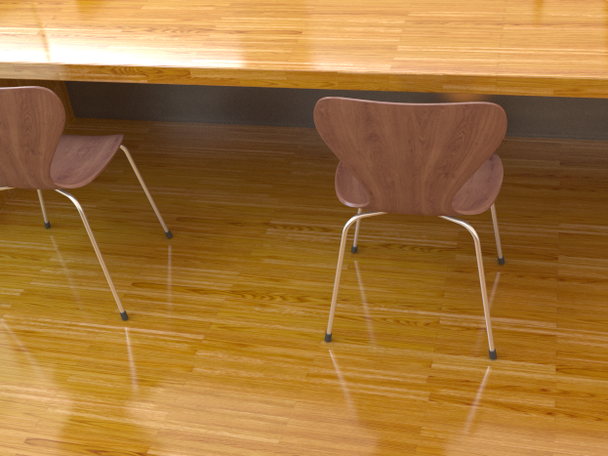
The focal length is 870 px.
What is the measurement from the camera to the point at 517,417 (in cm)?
195

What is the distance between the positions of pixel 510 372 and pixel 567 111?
1.07 meters

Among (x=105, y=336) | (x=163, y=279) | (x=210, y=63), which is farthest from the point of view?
(x=163, y=279)

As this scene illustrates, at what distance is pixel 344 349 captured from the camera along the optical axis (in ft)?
7.11

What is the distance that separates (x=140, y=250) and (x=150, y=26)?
65 centimetres

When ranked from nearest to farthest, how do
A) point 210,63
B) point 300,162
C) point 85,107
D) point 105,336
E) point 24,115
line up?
point 24,115 → point 210,63 → point 105,336 → point 300,162 → point 85,107

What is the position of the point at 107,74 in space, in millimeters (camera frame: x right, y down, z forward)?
(-496, -386, 2201)

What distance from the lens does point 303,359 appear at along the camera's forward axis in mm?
2149

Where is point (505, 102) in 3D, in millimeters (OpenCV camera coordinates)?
(641, -400, 2806)

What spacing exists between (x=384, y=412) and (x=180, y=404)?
0.49 meters

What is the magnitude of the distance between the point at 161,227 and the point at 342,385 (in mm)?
868

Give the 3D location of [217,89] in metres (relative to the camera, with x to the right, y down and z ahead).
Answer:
(-0.30, -0.48, 3.02)

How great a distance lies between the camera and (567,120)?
2797 mm

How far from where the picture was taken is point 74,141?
2.36 metres

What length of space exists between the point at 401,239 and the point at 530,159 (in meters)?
0.56

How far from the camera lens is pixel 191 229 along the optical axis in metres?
2.62

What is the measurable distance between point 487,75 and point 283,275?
80 cm

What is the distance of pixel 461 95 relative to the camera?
2.83 m

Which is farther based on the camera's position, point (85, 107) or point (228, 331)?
point (85, 107)

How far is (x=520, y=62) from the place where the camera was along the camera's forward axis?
79.0 inches

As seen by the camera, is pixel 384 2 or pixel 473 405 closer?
pixel 473 405

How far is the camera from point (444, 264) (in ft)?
7.86

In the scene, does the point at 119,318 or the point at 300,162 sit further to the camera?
the point at 300,162
